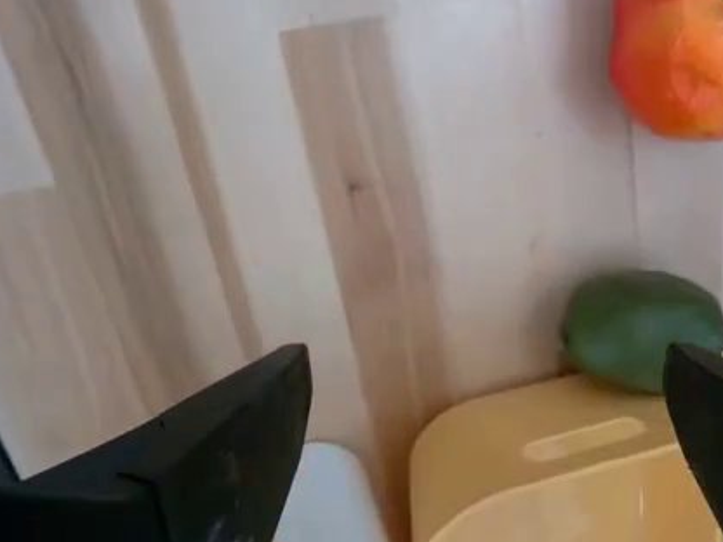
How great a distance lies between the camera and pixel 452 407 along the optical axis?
0.25m

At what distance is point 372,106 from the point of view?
21.2cm

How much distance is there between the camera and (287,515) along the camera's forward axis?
206 mm

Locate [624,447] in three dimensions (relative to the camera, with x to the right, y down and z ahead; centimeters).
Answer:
(9.0, 6.1, 18.4)

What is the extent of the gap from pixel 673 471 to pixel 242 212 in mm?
226

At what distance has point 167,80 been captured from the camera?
20.4 centimetres

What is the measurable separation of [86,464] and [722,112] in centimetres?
19.6

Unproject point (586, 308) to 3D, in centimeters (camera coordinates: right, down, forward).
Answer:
(9.0, 1.5, 21.7)

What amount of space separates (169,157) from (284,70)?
0.05 m

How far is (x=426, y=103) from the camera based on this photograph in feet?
0.70

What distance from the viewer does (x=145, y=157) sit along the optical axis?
21.1 cm

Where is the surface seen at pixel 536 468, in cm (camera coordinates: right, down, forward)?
(5.9, 6.7, 18.5)

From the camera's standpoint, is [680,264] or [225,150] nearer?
[225,150]

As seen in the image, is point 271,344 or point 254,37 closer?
point 254,37

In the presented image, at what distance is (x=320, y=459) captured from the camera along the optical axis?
0.24m

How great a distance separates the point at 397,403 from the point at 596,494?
12.0 centimetres

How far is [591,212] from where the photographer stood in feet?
0.76

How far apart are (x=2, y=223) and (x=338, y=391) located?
13.7 centimetres

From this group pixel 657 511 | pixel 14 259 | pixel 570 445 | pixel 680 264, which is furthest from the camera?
pixel 657 511

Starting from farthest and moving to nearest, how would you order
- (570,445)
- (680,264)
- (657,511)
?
(657,511) > (680,264) > (570,445)

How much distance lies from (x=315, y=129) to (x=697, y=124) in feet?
0.44

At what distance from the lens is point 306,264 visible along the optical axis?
0.23 m

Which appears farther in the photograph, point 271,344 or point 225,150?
point 271,344
